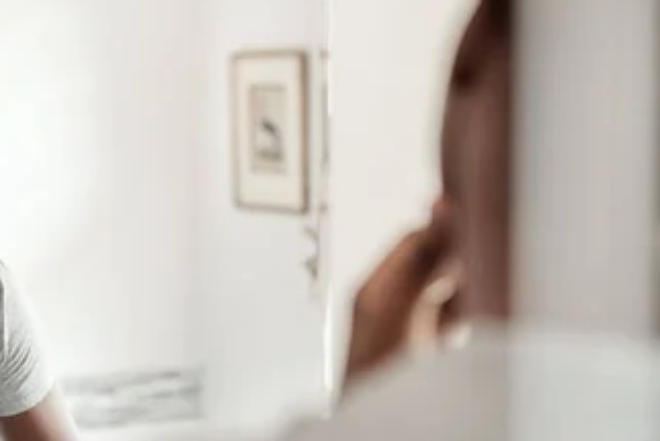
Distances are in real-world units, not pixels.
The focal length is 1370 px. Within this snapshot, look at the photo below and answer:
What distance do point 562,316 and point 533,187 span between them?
0.10m

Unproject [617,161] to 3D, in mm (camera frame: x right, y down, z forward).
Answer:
(219, -45, 1054)

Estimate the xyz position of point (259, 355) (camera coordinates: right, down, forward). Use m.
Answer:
(-0.05, 0.10, 1.05)

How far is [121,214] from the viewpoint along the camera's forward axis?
1.00 m

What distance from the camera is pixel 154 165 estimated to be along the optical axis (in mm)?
1010

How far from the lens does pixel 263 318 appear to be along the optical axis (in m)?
1.05

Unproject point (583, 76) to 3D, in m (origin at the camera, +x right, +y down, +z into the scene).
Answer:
(0.19, -0.11, 1.04)

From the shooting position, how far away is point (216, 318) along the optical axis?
3.39 ft

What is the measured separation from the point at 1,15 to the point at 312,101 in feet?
0.82

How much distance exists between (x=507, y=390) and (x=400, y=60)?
0.27 metres

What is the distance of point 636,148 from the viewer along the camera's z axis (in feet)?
3.46

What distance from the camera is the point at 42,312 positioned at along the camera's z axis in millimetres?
985

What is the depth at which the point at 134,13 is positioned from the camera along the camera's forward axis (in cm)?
100

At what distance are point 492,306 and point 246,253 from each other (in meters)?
0.19

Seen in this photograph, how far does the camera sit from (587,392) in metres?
1.06

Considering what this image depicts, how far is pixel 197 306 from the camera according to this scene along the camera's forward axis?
3.36 feet

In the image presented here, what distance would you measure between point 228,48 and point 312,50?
77 millimetres

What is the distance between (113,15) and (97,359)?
9.9 inches
